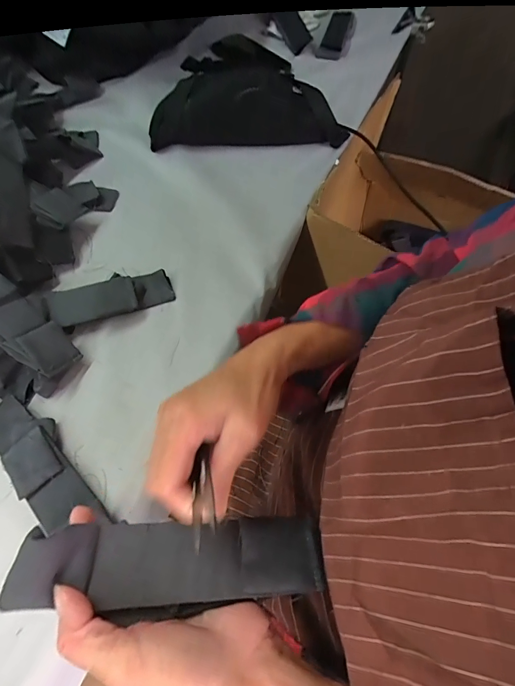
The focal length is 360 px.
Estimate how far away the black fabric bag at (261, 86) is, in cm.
54.5
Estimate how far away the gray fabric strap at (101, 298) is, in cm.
43.4
